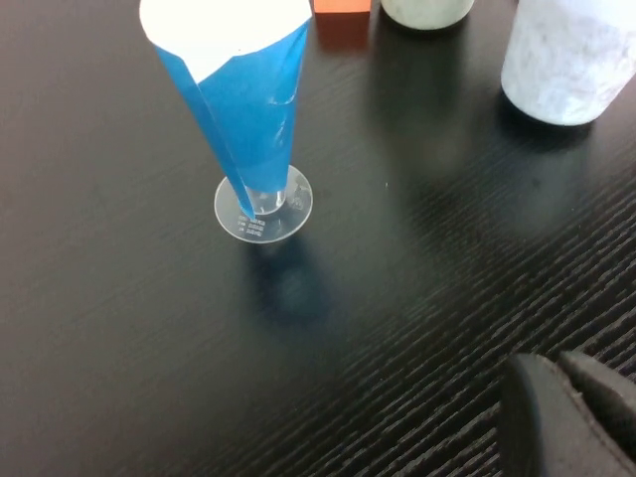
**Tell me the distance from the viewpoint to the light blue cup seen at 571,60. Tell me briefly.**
0.293 meters, roughly.

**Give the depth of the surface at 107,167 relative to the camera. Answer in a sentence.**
Its depth is about 0.351 meters.

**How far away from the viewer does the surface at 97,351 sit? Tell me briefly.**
Roughly 0.292 meters.

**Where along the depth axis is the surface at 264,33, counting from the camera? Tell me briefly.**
0.211 meters, roughly.

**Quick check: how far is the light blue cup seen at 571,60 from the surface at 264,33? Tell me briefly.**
Roughly 0.163 meters.

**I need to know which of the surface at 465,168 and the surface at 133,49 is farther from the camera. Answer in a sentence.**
The surface at 133,49 is deeper.

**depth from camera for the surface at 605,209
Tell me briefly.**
0.325 meters from the camera.

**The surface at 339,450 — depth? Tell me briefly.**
0.264 meters from the camera.

